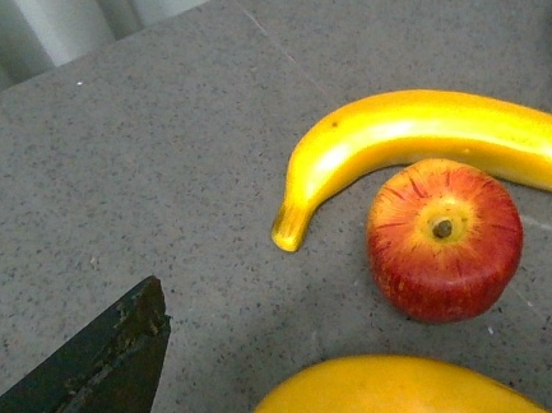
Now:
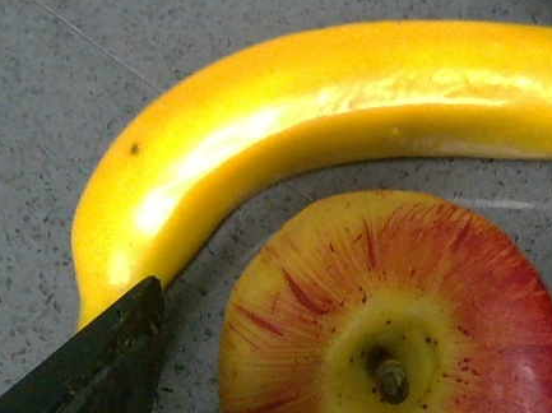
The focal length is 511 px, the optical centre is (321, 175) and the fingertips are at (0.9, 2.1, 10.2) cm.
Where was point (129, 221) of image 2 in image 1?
[323, 158]
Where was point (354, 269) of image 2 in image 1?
[439, 184]
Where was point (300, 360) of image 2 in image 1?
[409, 211]
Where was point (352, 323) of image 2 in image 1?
[433, 203]
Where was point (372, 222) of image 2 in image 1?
[451, 168]
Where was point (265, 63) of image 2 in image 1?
[406, 99]
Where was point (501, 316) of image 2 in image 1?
[495, 214]
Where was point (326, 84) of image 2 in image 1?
[437, 117]
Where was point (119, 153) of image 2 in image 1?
[325, 125]
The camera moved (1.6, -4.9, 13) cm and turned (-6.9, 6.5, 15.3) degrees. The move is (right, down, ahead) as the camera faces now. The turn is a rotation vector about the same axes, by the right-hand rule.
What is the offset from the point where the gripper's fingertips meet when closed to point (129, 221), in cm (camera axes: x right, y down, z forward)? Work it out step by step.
Match in image 1: (323, 158)
Lens distortion: small
With the camera's turn undone = (323, 158) rotated by (6.9, -6.5, -15.3) degrees = (252, 104)
Disparity in x = 252 - 129 = 123 px
Pixels from centre = 252 - 321 = -69 px
Depth = (focal length * move right - pixels from centre * move ahead) / disparity = (511 * 1.6 - (-69) * 13) / 123 = (817.6 - (-897)) / 123 = 1714.6 / 123 = 13.9 cm
Right of the camera = (x - centre x) * depth / focal length = (129 - 321) * 13.9 / 511 = -5.2 cm
Down from the camera = (y - centre y) * depth / focal length = (221 - 175) * 13.9 / 511 = 1.3 cm
From the fingertips = (right, down, depth) - fingertips = (-5.2, 1.3, 13.9) - (0.9, 2.1, 10.2) = (-6.1, -0.8, 3.7) cm
Between the fingers? no
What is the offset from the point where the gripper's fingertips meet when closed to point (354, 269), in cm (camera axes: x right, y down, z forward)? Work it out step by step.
Match in image 1: (439, 184)
Lens distortion: small
With the camera's turn undone = (439, 184) rotated by (6.9, -6.5, -15.3) degrees = (371, 100)
Disparity in y = 100 - 269 = -169 px
Pixels from centre = 100 - 175 = -75 px
Depth = (focal length * move down - pixels from centre * move ahead) / disparity = (511 * (-4.9) - (-75) * 13) / (-169) = (-2503.9 - (-975)) / (-169) = -1528.9 / (-169) = 9.0 cm
Right of the camera = (x - centre x) * depth / focal length = (354 - 321) * 9.0 / 511 = 0.6 cm
Down from the camera = (y - centre y) * depth / focal length = (269 - 175) * 9.0 / 511 = 1.7 cm
From the fingertips = (right, down, depth) - fingertips = (0.6, 1.7, 9.0) - (0.9, 2.1, 10.2) = (-0.3, -0.4, -1.2) cm
Between the fingers? yes
